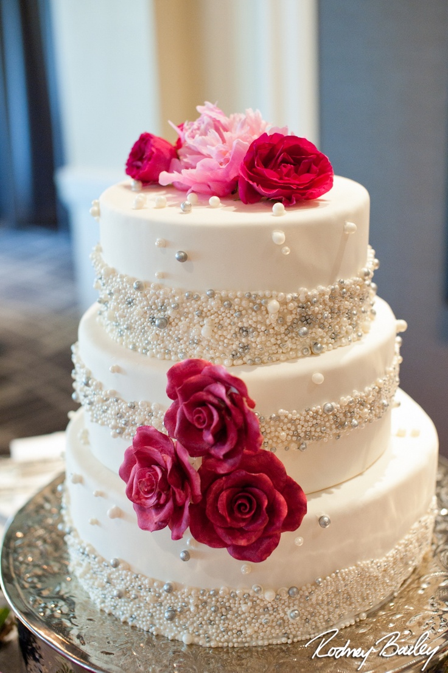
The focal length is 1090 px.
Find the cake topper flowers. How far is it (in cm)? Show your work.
Position in the image: (233, 159)
Edge pixels: (132, 151), (332, 169)
Size in the image = √((332 − 132)² + (169 − 151)²) = 201 px
Physical size ≈ 16.1 cm
Distance = focal length × physical size / size in the image = 1090 × 16.1 / 201 = 87.3 cm
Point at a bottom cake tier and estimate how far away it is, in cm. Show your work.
Position in the image: (271, 585)
Edge pixels: (74, 571), (430, 528)
Size in the image = √((430 − 74)² + (571 − 528)²) = 359 px
Physical size ≈ 28.6 cm
Distance = focal length × physical size / size in the image = 1090 × 28.6 / 359 = 86.8 cm
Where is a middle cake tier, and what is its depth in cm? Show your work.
Position in the image: (286, 398)
Edge pixels: (76, 390), (389, 406)
Size in the image = √((389 − 76)² + (406 − 390)²) = 313 px
Physical size ≈ 24.5 cm
Distance = focal length × physical size / size in the image = 1090 × 24.5 / 313 = 85.3 cm
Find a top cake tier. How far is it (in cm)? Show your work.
Position in the image: (235, 240)
Edge pixels: (101, 237), (366, 241)
Size in the image = √((366 − 101)² + (241 − 237)²) = 265 px
Physical size ≈ 20.1 cm
Distance = focal length × physical size / size in the image = 1090 × 20.1 / 265 = 82.7 cm
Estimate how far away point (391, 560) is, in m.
0.896
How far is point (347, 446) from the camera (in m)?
0.863
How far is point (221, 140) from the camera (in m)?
0.885
